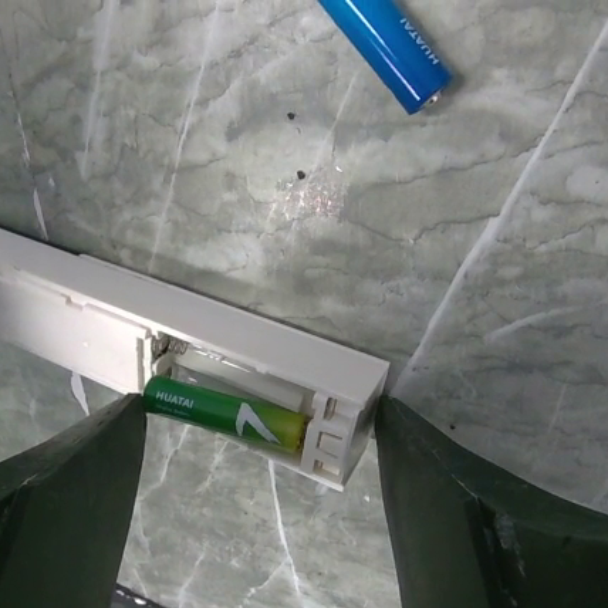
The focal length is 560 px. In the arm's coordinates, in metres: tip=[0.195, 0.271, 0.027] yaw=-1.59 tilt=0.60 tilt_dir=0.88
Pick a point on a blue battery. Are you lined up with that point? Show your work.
Blue battery: pixel (378, 29)
Where the gripper would land if lowered straight down: (260, 407)
Error right in the picture ≈ 0.022 m
Error up in the picture ≈ 0.088 m
Picture right, in the arm's axes = (cos(yaw), sin(yaw)) = (cos(-1.59), sin(-1.59)) = (-0.019, -1.000)
Picture up, in the arm's axes = (-sin(yaw), cos(yaw)) = (1.000, -0.019)
Move = error right × picture right + error up × picture up = 0.022 × (-0.019, -1.000) + 0.088 × (1.000, -0.019) = (0.088, -0.024) m
Goal = tip + move = (0.195, 0.271) + (0.088, -0.024) = (0.283, 0.247) m
Length of the move = √(0.088² + (-0.024)²) = 0.091 m
Lined up (within 0.02 m)? 0.091 ≥ 0.02, so no
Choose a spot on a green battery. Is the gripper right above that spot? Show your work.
Green battery: pixel (252, 419)
Where the gripper would land if lowered straight down: (260, 407)
Error right in the picture ≈ 0.003 m
Error up in the picture ≈ 0.004 m
Picture right, in the arm's axes = (cos(yaw), sin(yaw)) = (cos(-1.59), sin(-1.59)) = (-0.019, -1.000)
Picture up, in the arm's axes = (-sin(yaw), cos(yaw)) = (1.000, -0.019)
Move = error right × picture right + error up × picture up = 0.003 × (-0.019, -1.000) + 0.004 × (1.000, -0.019) = (0.004, -0.003) m
Goal = tip + move = (0.195, 0.271) + (0.004, -0.003) = (0.199, 0.268) m
Length of the move = √(0.004² + (-0.003)²) = 0.005 m
Lined up (within 0.02 m)? 0.005 < 0.02, so yes
